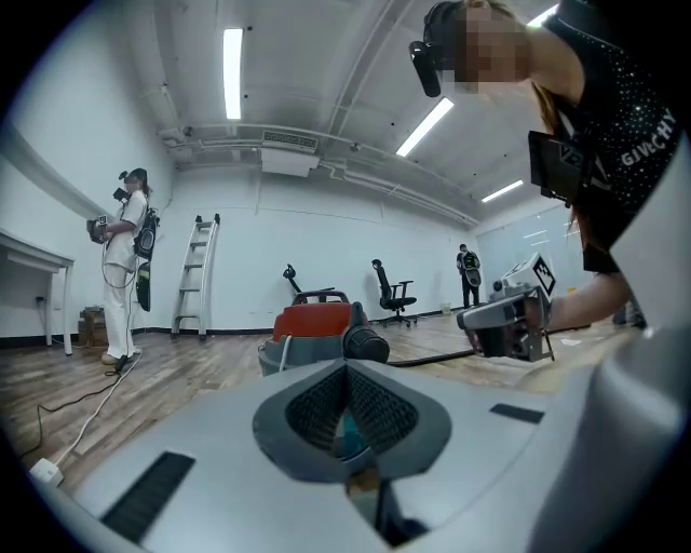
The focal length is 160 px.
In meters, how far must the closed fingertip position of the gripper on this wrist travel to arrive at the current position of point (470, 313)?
0.181

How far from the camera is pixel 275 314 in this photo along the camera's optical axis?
252.2 centimetres

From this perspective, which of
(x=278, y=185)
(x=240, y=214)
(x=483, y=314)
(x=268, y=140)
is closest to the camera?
(x=483, y=314)

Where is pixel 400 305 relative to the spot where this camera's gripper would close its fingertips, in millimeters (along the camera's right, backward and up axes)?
(945, -2633, -438)

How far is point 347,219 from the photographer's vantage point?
3.270 meters

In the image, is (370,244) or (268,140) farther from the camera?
(370,244)

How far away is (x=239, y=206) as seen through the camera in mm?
2522

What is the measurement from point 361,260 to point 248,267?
6.773 ft

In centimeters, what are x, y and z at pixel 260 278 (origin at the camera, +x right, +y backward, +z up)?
(-139.6, -251.6, -1.8)

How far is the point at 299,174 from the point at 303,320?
3346 millimetres

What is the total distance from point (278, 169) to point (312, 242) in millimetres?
1570

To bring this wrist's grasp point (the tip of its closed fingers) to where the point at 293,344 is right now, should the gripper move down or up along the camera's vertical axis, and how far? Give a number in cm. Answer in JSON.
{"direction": "down", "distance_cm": 7.5}

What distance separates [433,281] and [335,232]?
2780 millimetres

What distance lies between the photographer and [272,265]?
261.7 centimetres

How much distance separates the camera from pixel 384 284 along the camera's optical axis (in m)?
2.843

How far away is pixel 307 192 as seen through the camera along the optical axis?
3041 mm

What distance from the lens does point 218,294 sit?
222.7 cm

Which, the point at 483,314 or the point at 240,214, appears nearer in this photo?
the point at 483,314

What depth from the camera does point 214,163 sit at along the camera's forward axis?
2.280 meters

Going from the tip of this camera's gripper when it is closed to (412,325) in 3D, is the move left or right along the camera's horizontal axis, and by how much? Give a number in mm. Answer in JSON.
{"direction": "right", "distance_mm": 1159}

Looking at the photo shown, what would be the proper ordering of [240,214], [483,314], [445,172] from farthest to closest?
[445,172], [240,214], [483,314]

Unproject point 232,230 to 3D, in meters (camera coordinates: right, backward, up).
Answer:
(-1.945, -2.437, 0.804)

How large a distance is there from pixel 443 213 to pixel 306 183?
147.97 inches

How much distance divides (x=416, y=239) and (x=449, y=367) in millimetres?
3623

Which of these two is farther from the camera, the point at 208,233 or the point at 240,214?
the point at 240,214

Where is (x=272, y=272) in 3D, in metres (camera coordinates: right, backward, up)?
(-1.218, -2.598, 0.073)

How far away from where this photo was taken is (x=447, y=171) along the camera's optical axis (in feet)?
12.048
